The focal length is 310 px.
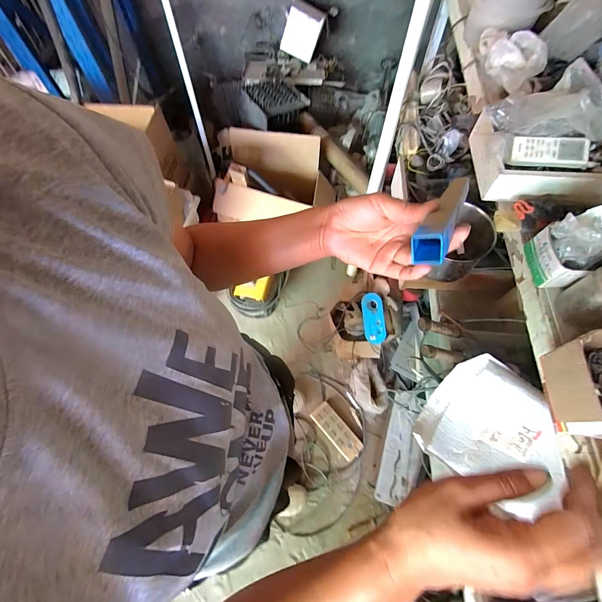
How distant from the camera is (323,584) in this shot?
23.9 cm

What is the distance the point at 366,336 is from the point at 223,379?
977mm

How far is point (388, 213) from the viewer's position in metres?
0.31

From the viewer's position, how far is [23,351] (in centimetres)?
14.8

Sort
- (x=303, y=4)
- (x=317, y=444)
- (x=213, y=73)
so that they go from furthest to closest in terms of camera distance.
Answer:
(x=213, y=73) → (x=303, y=4) → (x=317, y=444)

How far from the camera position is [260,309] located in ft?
4.43

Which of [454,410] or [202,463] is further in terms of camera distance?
[454,410]

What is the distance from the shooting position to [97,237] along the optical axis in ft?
0.60

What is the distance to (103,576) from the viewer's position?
0.17 metres

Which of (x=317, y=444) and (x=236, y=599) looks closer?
(x=236, y=599)

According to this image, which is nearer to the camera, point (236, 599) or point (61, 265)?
point (61, 265)

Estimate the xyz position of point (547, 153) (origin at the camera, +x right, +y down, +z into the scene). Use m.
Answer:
(0.437, -0.260, 0.551)

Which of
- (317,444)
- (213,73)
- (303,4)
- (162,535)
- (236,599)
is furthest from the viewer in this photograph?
(213,73)

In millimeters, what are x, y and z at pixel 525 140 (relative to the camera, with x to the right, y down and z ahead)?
(402, -287, 557)

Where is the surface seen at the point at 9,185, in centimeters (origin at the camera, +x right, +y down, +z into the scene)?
(-13.7, -5.5, 14.8)

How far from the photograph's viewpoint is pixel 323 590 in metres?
0.24

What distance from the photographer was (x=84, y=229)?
6.98 inches

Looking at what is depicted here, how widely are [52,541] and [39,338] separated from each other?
0.324 ft

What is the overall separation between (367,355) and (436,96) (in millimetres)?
967

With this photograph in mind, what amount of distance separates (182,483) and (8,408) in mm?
118

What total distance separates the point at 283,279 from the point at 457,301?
707 millimetres

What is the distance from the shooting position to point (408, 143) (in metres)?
1.13

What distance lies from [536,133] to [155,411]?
730 mm
